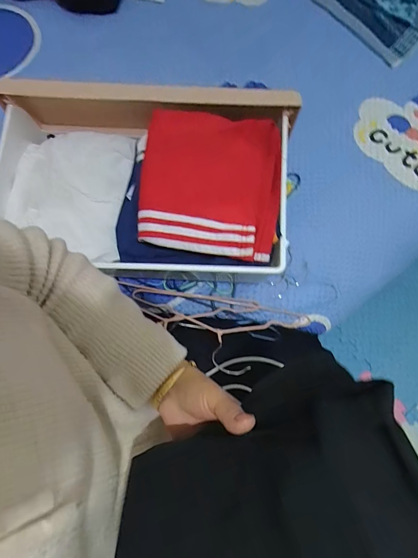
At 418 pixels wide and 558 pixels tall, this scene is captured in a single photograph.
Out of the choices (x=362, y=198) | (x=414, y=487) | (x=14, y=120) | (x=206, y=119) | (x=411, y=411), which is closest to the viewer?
(x=414, y=487)

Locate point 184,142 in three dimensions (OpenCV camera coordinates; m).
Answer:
(-0.036, -0.201, 0.471)

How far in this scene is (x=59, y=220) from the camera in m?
0.542

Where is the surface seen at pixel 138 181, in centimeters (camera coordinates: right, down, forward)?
(-10.8, -15.0, 49.1)

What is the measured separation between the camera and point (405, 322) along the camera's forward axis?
0.990 meters

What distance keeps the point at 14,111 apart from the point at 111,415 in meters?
0.487

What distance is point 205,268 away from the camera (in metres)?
0.445

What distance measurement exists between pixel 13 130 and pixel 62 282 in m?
0.381

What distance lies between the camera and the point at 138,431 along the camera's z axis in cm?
34.4

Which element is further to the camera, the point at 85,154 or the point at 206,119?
the point at 85,154

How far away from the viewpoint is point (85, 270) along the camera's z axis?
0.338 meters

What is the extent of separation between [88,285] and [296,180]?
437 mm

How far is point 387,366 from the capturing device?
0.973 m

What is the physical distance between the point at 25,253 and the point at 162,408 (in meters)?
0.194

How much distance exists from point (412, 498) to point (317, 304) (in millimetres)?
398

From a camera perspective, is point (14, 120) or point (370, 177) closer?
point (14, 120)

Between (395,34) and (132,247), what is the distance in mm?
713

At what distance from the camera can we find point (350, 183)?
1.983ft

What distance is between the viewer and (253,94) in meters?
0.472

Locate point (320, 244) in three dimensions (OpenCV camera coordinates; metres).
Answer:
(0.198, -0.061, 0.571)

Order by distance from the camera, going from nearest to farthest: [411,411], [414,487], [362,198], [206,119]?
1. [414,487]
2. [206,119]
3. [362,198]
4. [411,411]

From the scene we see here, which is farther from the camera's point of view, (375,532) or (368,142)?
(368,142)

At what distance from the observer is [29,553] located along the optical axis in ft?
0.515
